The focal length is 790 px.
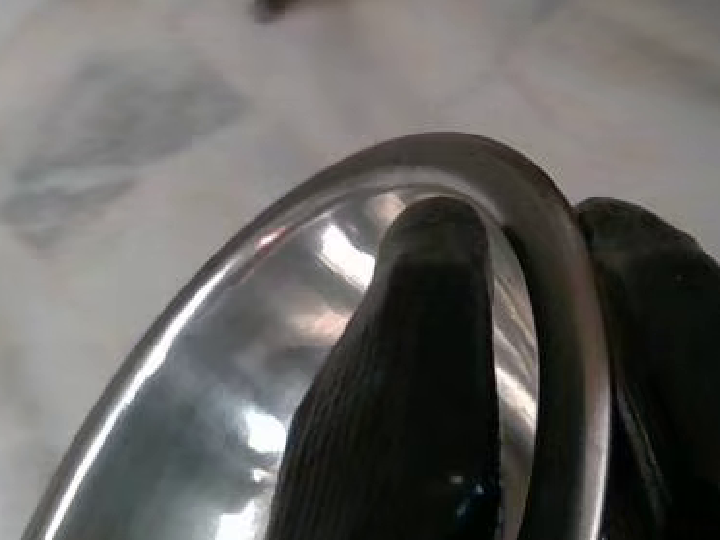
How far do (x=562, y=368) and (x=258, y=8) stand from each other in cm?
81.1

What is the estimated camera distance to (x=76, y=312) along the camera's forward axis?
2.584 ft

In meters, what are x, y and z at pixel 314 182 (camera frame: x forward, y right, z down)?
(0.163, -0.009, -0.018)

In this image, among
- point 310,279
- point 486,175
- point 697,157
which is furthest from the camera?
point 697,157

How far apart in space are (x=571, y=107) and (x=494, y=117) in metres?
0.080

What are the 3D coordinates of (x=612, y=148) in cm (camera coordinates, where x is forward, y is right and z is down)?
(76.4, 25.3, -12.3)

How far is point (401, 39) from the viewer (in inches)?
31.45

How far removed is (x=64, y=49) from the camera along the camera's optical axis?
0.837 meters

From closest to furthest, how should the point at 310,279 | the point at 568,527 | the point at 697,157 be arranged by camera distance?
the point at 568,527 < the point at 310,279 < the point at 697,157

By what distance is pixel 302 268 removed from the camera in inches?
6.73

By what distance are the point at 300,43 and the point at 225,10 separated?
0.301ft

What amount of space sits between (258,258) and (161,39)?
2.361ft

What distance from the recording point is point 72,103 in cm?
82.4

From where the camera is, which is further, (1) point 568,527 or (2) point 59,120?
(2) point 59,120

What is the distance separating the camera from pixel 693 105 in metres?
0.767

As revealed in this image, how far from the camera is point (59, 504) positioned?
0.574 feet

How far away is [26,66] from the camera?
2.752 feet

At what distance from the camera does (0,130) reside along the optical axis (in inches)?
32.60

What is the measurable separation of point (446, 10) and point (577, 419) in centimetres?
78.9

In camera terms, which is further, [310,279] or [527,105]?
[527,105]

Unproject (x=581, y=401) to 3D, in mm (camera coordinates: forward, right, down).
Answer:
(70, 20, 12)

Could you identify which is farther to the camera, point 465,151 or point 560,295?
point 465,151

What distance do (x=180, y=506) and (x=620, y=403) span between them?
13.2 centimetres
